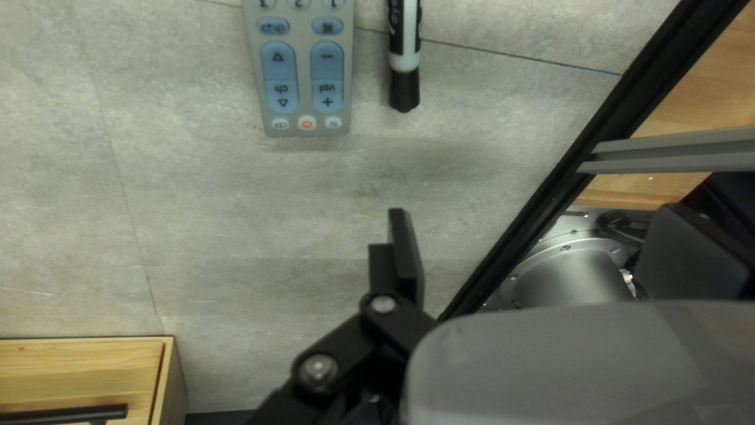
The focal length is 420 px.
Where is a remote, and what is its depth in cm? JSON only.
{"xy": [302, 79], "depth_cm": 20.6}
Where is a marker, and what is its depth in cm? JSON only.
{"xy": [405, 59], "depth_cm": 21.0}
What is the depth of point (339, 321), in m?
0.459
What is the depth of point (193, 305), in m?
0.396
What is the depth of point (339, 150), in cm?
27.3
